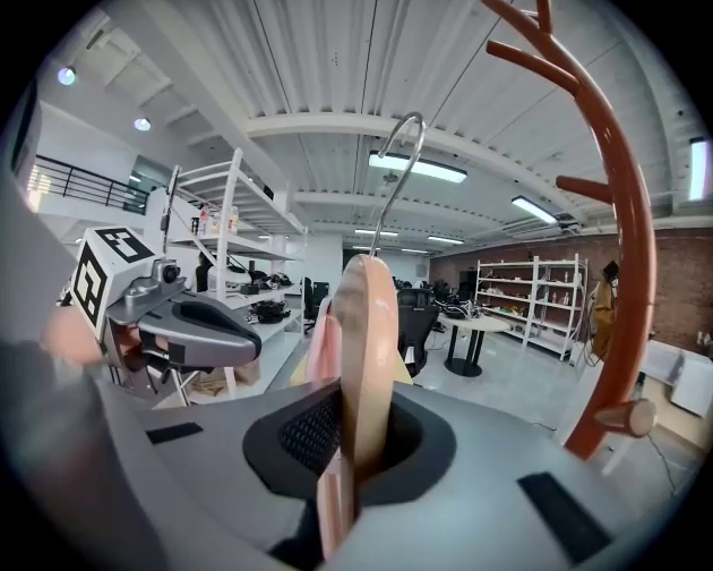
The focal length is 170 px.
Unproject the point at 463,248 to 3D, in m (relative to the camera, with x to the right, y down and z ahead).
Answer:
(3.396, -1.182, 4.881)

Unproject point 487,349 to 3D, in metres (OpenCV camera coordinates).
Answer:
(2.559, 1.243, 2.753)

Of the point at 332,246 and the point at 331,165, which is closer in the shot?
the point at 331,165

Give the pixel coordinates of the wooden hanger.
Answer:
(362, 334)

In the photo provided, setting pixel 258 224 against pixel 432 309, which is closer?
pixel 432 309

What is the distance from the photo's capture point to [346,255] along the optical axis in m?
5.738

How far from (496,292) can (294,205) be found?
562.1cm

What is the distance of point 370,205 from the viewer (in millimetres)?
3334

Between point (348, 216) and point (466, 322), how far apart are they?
153.36 inches

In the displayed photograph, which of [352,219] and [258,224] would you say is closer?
[258,224]

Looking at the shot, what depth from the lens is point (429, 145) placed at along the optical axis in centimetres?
144.3

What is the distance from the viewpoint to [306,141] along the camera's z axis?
5.608 feet

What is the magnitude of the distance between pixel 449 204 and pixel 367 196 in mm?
1759

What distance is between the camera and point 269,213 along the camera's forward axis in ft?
5.328

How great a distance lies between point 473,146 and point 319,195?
2.722 meters

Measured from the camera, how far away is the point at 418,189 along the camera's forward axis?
280.0 centimetres

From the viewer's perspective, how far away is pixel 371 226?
16.788 ft

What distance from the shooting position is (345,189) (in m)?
3.052
